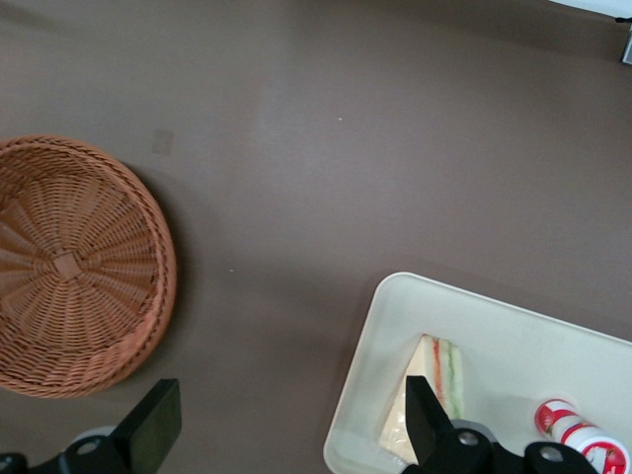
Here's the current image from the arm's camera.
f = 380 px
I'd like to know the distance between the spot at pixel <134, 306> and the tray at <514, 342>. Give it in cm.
45.8 cm.
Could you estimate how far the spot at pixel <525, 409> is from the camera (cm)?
45.9 cm.
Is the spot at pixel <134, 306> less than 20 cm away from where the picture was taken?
Nope.
